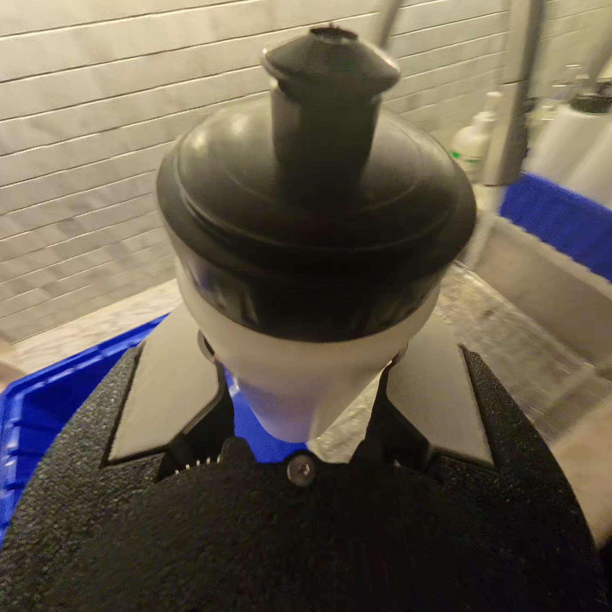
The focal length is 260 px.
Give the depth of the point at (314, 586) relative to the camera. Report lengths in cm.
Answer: 3.8 cm, roughly.
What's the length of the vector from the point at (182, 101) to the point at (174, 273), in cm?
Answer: Looks like 28.3 cm.
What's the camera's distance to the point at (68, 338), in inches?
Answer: 17.4 in or so.
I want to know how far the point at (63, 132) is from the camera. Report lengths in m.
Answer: 0.296 m from the camera.
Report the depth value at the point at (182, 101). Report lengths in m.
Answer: Roughly 0.328 m.
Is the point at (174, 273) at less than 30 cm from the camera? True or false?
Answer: false
